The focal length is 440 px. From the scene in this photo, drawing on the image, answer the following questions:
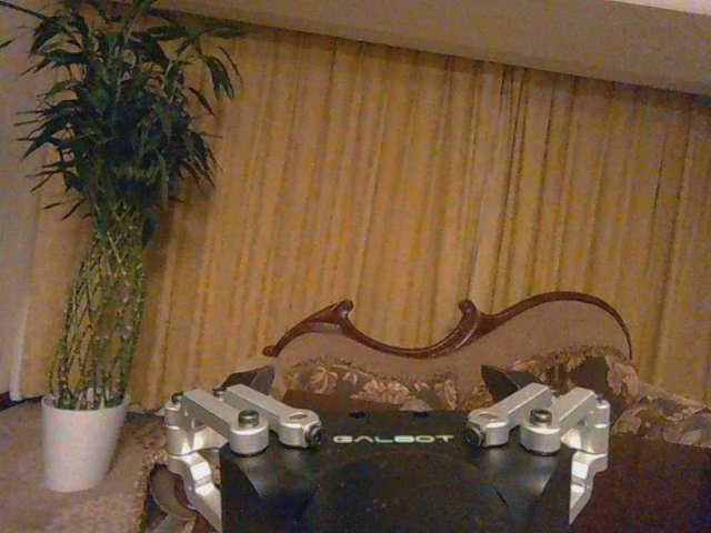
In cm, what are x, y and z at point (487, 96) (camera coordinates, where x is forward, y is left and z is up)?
(253.4, -75.3, 101.9)

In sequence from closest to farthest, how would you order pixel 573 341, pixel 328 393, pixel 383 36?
pixel 328 393 → pixel 573 341 → pixel 383 36

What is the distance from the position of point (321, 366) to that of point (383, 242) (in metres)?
1.009

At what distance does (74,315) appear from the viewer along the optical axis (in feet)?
5.821

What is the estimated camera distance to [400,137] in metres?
2.529

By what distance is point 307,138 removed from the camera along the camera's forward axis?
2507 mm

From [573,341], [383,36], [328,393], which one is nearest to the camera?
[328,393]

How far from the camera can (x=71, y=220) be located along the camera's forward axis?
7.982ft

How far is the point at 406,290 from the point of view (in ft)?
8.397

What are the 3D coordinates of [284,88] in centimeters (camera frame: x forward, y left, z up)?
(250.3, 41.8, 105.1)

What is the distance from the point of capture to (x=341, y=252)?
252.9 centimetres

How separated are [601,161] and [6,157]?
10.676 ft

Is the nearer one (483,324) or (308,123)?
(483,324)

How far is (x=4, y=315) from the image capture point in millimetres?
2331

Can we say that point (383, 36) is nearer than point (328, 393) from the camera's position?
No

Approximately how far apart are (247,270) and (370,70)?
53.52 inches

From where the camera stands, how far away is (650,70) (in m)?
2.334

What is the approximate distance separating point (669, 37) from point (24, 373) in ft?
12.221

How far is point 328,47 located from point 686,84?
2043 millimetres

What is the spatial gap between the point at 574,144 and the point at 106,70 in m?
2.435

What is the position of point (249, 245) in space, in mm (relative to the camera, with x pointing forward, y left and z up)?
(2515, 624, 144)

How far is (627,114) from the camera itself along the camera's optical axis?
258.8 centimetres

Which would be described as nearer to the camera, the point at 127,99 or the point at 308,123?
the point at 127,99
